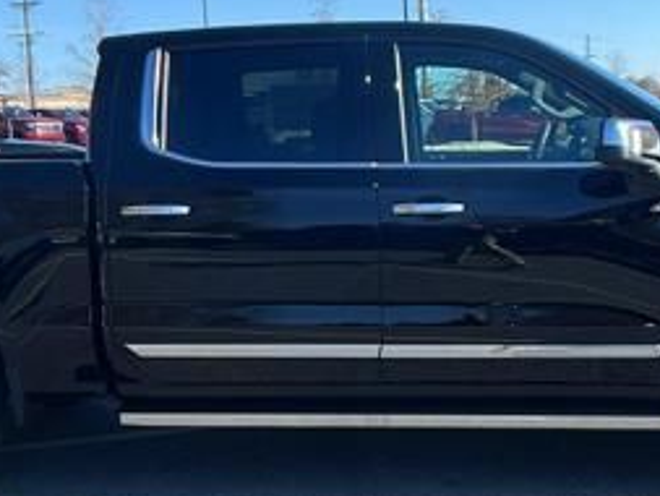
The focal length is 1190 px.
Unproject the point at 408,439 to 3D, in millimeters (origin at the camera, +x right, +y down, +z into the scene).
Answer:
(391, 959, 5893)

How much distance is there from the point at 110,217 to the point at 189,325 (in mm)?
548

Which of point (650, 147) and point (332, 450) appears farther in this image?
point (332, 450)

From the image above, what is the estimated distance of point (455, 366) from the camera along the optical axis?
191 inches

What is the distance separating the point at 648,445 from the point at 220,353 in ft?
7.31

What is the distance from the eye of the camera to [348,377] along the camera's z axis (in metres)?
4.93

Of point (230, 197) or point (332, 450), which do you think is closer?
point (230, 197)

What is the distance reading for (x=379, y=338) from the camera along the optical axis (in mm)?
4861

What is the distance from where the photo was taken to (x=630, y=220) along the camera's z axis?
4.76m

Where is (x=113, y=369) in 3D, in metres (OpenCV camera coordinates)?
(-0.93, 0.52, 5.05)

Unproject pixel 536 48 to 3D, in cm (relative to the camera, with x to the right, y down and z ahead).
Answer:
(85, -82, 494)

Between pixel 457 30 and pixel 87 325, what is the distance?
1978mm

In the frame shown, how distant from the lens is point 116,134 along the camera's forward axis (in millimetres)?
5005

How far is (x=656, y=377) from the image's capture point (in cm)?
483

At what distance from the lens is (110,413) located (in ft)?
22.0

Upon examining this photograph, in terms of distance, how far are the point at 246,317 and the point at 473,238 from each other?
985 mm

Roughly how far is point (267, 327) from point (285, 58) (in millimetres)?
1141

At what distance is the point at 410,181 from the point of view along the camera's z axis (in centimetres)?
482

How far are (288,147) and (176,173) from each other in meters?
0.48

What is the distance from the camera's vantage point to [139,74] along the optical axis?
5100mm

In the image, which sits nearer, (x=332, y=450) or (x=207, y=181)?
(x=207, y=181)
